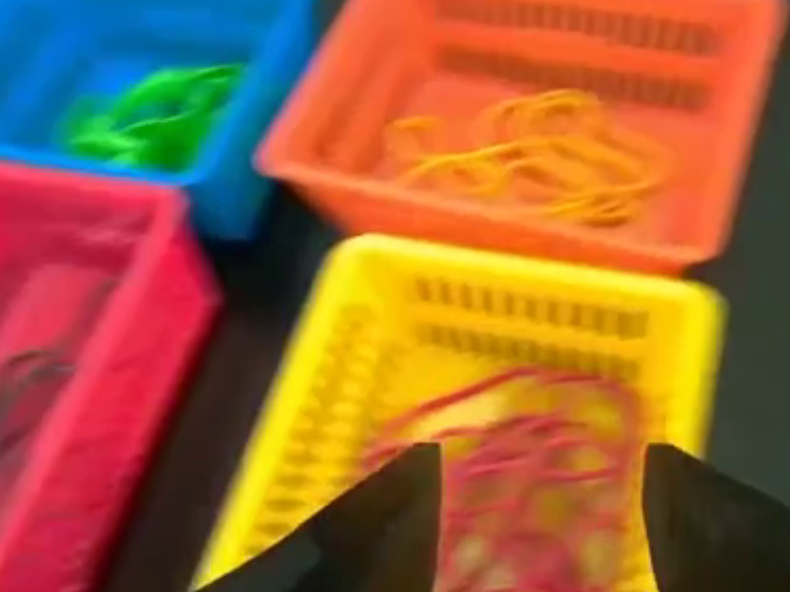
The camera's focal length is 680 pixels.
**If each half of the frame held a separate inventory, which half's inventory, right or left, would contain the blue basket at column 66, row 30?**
left

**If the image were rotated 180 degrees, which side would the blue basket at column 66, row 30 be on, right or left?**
right

